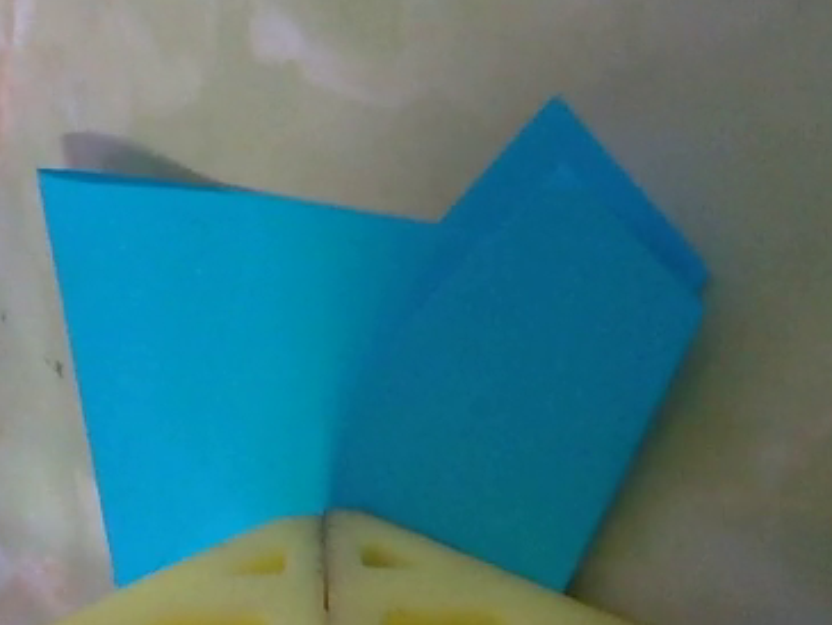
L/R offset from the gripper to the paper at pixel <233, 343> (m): left 0.01
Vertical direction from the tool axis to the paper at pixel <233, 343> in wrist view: up
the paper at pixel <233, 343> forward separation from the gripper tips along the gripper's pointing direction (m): 0.01
